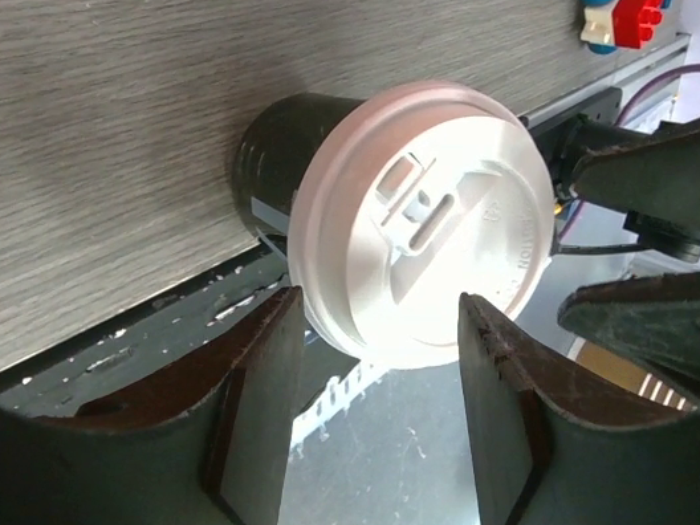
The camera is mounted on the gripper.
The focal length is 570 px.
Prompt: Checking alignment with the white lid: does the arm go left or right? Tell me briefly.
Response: Hmm, right.

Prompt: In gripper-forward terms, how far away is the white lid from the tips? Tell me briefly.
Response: Looks like 0.027 metres.

